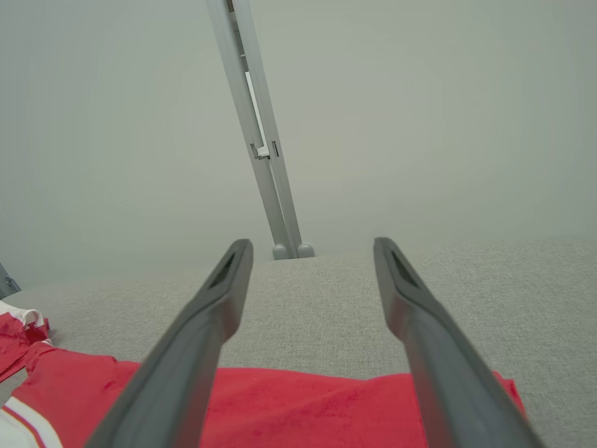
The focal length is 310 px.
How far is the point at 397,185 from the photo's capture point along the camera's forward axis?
688 millimetres

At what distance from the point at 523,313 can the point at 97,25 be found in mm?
909

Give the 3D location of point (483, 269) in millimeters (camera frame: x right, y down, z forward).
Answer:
(221, 55, 363)

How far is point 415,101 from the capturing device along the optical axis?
60.7 cm

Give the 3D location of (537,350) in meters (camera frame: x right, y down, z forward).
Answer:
(0.200, 0.106, 0.250)

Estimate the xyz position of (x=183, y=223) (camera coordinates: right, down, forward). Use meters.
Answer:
(-0.314, 0.000, 0.839)

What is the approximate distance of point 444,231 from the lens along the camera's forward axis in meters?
0.715

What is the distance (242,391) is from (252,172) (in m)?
0.562

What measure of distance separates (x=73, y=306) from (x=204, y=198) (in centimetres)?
38.9

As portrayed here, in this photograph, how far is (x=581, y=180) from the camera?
0.615 metres

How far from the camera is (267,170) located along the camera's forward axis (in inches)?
28.85

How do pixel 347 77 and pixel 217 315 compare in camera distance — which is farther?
pixel 347 77

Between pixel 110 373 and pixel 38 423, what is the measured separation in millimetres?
64

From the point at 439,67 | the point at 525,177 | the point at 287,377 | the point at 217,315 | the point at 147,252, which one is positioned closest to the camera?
the point at 217,315

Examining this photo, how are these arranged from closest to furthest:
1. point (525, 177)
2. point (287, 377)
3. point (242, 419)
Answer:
1. point (242, 419)
2. point (287, 377)
3. point (525, 177)

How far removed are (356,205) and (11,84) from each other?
90.8 centimetres

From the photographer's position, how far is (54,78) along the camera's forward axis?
2.352ft

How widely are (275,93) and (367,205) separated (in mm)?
323

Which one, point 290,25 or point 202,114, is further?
point 202,114

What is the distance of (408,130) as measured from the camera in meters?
0.632

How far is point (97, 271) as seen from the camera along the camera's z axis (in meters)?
0.970

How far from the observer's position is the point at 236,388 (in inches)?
9.94

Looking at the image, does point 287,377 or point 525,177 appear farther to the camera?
point 525,177
